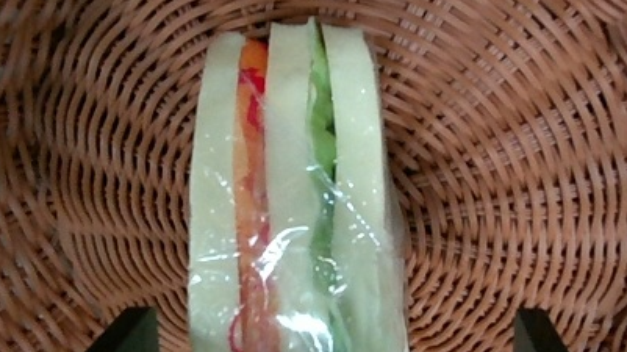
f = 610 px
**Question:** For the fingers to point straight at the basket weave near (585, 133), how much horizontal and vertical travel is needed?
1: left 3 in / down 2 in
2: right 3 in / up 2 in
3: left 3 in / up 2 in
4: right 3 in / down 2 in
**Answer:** 2: right 3 in / up 2 in

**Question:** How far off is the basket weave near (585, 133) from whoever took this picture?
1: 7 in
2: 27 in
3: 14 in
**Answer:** 1: 7 in

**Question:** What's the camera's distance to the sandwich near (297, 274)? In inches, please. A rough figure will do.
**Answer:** 6 in

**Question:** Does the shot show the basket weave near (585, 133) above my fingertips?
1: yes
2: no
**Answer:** 1: yes

